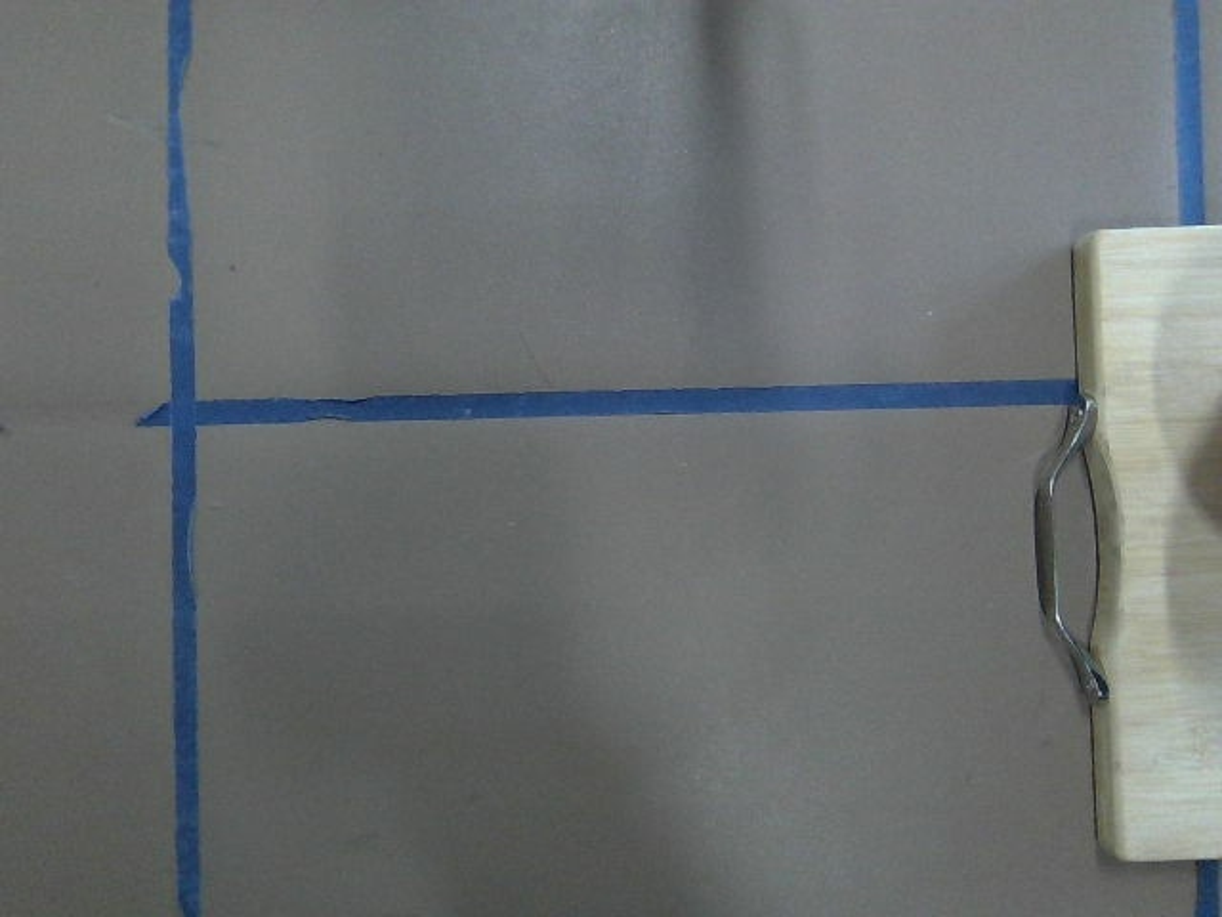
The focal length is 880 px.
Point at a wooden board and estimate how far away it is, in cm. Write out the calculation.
Position in the image: (1148, 285)
Edges: (1148, 230), (1148, 858)
Size in pixels = 858 − 230 = 628 px
True size ≈ 23.7 cm
Distance = focal length × true size / size in pixels = 880 × 23.7 / 628 = 33.2 cm
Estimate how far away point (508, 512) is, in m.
0.35
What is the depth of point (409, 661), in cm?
35.1
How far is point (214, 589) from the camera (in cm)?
35.3
